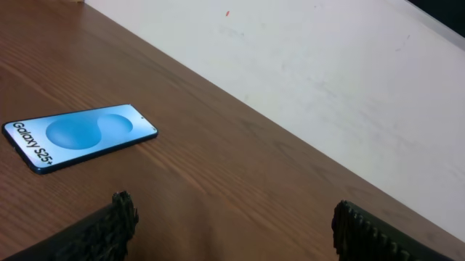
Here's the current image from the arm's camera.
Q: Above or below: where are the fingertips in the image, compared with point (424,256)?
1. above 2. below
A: 1
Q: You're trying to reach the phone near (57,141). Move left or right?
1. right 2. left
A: 2
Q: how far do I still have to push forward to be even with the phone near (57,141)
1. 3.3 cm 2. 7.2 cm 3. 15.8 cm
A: 3
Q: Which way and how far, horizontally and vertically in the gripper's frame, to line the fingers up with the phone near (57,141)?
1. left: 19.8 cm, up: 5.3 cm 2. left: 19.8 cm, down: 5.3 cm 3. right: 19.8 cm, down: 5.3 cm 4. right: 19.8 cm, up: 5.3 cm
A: 2
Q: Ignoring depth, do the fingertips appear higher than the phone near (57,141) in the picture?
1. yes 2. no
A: 2
